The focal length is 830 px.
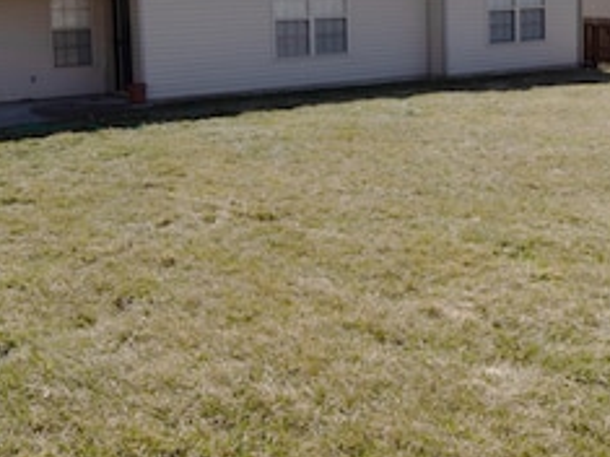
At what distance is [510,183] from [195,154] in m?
3.16

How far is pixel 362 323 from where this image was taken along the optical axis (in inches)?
176

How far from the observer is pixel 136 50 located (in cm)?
1259

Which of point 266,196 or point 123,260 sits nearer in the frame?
point 123,260

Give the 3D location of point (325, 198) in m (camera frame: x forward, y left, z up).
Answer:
(6.99, -0.15, 0.27)

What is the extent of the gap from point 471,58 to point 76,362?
43.2ft

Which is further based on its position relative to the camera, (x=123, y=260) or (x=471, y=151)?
(x=471, y=151)

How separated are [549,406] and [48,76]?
37.4ft

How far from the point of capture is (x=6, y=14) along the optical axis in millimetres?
12684

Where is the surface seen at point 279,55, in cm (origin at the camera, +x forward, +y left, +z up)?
(1398, 45, 295)

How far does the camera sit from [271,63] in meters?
13.9

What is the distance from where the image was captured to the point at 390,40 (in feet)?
49.7

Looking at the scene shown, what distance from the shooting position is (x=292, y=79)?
14142 millimetres

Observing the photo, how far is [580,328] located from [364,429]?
153 cm

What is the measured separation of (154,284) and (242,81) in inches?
357

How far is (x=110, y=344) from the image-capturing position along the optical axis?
4162 mm

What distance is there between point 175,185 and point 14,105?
21.7ft

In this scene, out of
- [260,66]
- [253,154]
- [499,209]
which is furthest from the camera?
[260,66]

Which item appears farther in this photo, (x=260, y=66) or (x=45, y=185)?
(x=260, y=66)

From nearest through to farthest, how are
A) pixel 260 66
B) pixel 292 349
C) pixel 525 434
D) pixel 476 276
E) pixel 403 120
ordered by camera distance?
pixel 525 434 → pixel 292 349 → pixel 476 276 → pixel 403 120 → pixel 260 66

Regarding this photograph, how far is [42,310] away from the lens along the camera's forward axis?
4.56 m

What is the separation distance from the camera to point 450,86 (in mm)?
14538

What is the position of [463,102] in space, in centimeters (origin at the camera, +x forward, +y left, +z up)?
(1259, -230, 190)
